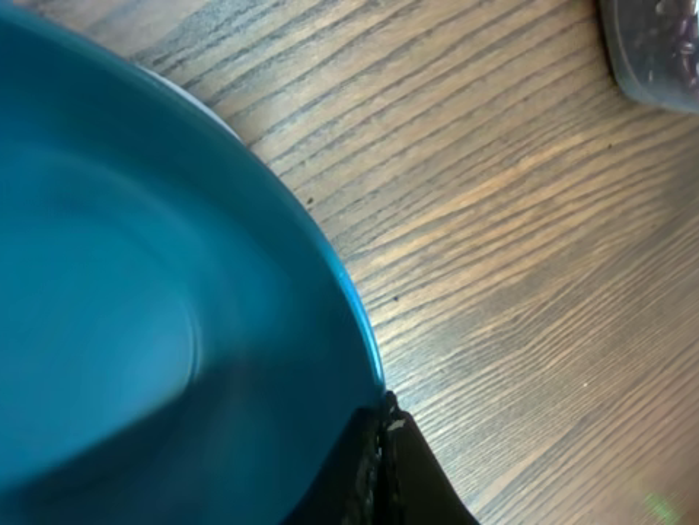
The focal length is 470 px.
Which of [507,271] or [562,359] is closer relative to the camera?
[507,271]

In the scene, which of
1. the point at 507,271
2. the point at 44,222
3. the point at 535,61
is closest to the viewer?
the point at 44,222

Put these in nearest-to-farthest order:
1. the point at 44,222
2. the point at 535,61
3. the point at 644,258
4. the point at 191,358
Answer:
1. the point at 44,222
2. the point at 191,358
3. the point at 535,61
4. the point at 644,258

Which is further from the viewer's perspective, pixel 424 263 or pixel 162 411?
pixel 424 263

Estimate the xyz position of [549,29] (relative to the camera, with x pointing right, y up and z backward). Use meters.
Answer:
(0.086, 0.100, -0.195)

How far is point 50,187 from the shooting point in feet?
0.479

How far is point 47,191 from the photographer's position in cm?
14.7

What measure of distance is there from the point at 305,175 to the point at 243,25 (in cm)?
5.5

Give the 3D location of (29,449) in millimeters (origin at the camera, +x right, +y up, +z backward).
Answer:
(-108, -63, -168)

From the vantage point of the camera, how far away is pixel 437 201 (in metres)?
0.203

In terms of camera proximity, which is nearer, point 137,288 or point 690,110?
point 137,288

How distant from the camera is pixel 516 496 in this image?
27.1 cm

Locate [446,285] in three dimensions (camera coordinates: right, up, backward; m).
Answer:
(0.045, -0.010, -0.216)

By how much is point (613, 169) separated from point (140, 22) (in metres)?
0.213

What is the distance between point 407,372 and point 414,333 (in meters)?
0.020

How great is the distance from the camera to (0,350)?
0.160m

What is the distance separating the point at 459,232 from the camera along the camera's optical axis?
0.210 m

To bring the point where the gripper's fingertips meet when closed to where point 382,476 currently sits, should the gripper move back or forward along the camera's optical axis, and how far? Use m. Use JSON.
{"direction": "back", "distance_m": 0.019}

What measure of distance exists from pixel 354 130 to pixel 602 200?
13.5 cm

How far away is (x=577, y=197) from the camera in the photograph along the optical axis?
0.224 metres

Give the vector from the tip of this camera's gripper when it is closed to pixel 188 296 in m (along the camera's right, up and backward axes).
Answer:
(-0.061, 0.022, -0.071)

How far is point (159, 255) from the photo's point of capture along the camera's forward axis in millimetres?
160

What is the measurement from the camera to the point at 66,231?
0.501 feet

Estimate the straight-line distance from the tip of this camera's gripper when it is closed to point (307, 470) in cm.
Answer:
4.5

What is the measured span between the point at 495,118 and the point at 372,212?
6.8cm

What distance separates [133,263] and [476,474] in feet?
0.679

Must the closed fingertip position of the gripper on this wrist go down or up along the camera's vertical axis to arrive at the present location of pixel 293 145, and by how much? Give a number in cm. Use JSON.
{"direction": "up", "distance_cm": 7.8}
